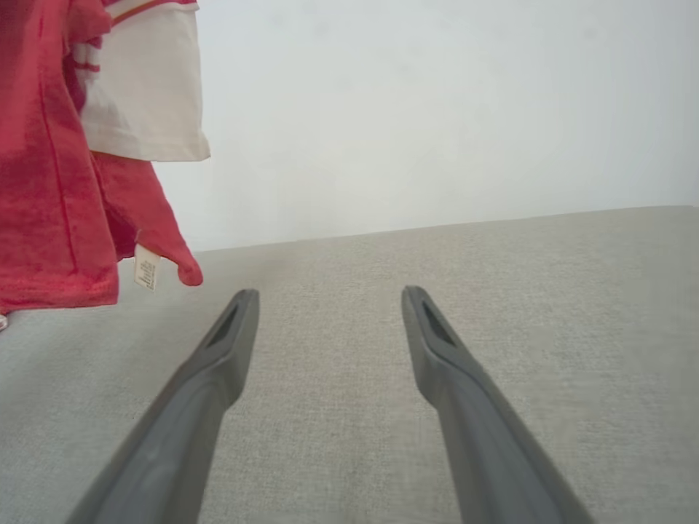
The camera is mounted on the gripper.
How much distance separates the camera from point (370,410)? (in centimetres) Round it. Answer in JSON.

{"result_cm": 23}

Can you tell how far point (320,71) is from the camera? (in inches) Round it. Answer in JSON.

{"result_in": 24}

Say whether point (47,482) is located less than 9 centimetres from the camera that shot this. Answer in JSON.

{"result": false}

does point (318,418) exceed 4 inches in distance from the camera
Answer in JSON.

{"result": true}

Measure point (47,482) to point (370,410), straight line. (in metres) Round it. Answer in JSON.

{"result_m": 0.23}

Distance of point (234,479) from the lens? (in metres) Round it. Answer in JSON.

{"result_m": 0.21}

